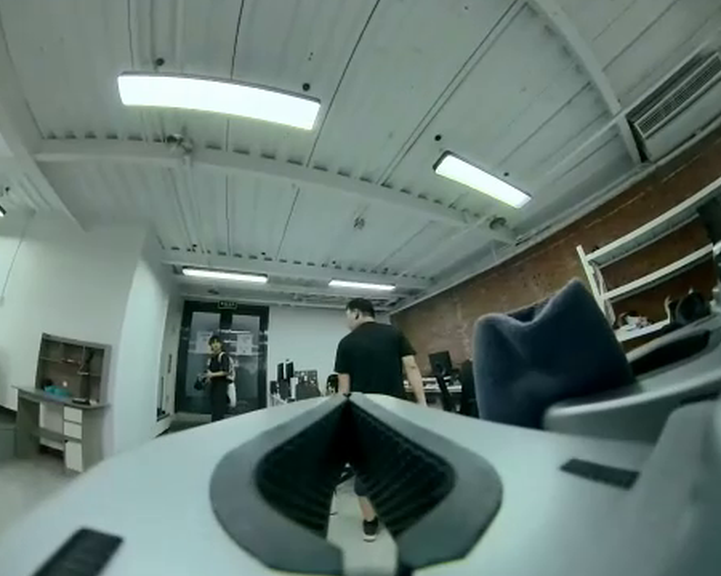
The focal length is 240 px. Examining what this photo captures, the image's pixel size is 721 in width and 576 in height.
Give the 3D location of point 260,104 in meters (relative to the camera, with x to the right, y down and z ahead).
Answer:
(-0.527, -0.987, 1.033)

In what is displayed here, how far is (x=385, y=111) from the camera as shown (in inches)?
60.86

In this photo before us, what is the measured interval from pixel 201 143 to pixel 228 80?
3.070 ft

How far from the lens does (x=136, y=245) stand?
215.7 cm

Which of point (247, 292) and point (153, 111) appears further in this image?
point (247, 292)

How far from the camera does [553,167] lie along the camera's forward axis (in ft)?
6.18

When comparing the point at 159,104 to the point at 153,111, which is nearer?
the point at 159,104

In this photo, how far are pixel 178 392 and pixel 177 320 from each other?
55.05 inches

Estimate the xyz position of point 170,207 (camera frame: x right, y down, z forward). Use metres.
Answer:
(-2.116, -0.896, 2.163)

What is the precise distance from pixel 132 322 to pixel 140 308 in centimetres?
25.2

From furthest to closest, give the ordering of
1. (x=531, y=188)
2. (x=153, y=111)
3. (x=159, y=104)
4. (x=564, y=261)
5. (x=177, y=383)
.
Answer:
(x=177, y=383), (x=564, y=261), (x=531, y=188), (x=153, y=111), (x=159, y=104)

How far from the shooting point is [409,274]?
179.44 inches

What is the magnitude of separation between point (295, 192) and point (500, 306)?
130.23 inches

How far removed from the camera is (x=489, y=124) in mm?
1643

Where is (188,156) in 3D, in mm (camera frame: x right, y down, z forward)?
(-1165, -899, 1280)

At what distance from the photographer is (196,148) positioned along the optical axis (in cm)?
154.4

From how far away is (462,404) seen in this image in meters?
2.63

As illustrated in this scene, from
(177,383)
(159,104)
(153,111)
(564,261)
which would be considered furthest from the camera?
(177,383)

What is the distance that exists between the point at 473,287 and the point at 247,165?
147.86 inches

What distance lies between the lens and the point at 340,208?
2621 mm

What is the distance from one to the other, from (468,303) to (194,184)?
14.010ft

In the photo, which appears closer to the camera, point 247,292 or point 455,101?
point 455,101

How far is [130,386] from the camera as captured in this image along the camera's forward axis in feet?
6.43
